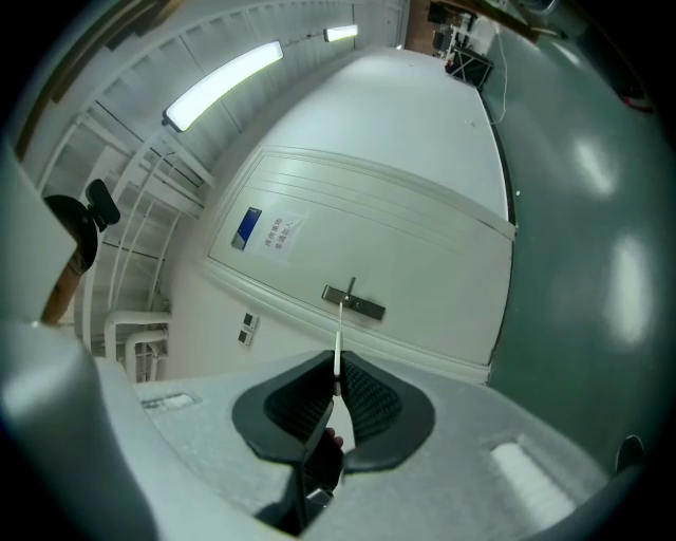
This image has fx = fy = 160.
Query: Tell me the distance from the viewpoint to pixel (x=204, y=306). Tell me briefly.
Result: I'd say 32.7 in.
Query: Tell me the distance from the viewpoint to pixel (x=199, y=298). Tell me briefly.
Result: I'd say 33.2 in.
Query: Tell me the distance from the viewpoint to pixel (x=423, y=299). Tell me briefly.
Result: I'd say 30.4 in.
